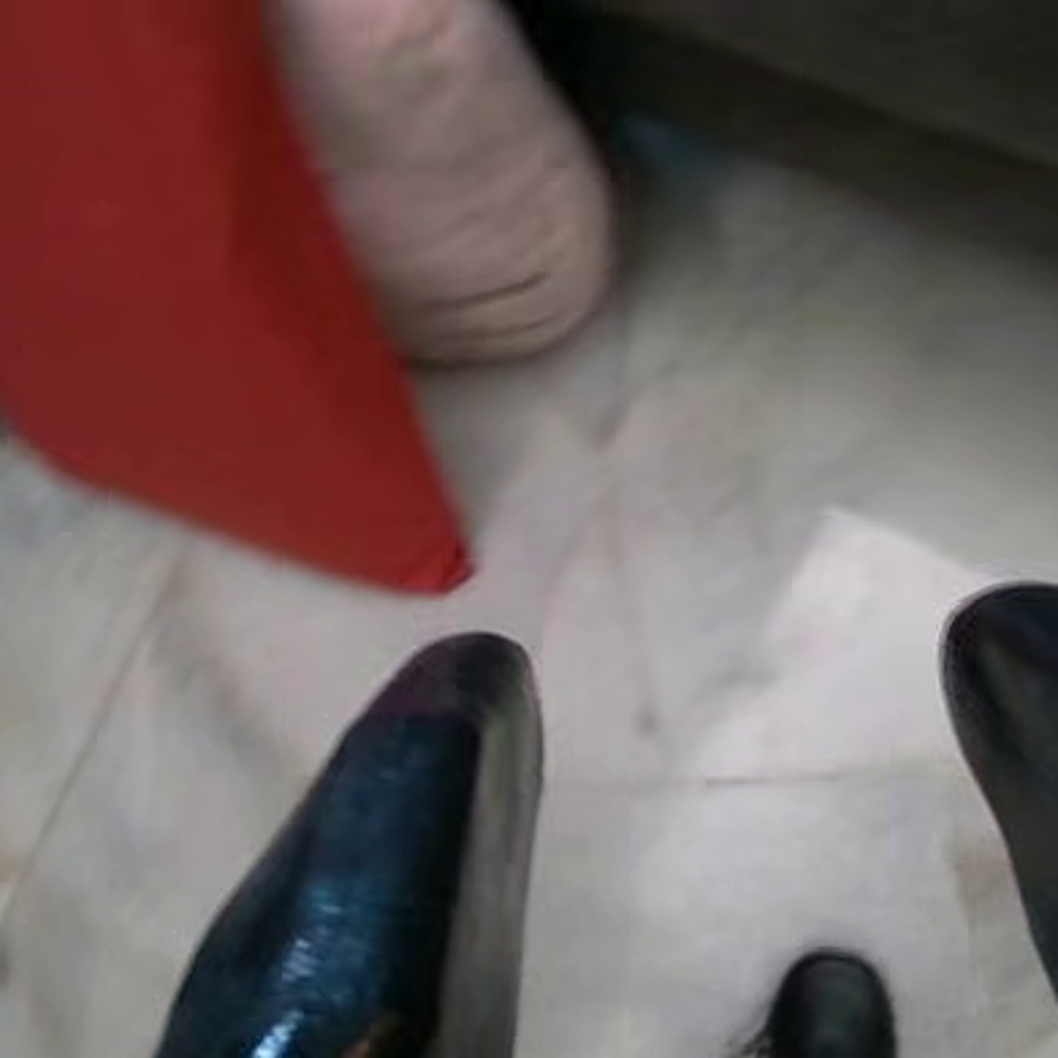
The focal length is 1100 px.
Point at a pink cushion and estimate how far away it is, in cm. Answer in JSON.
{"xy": [443, 183], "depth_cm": 51.5}
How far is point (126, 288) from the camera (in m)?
0.496
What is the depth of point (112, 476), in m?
0.749
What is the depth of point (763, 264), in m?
0.776
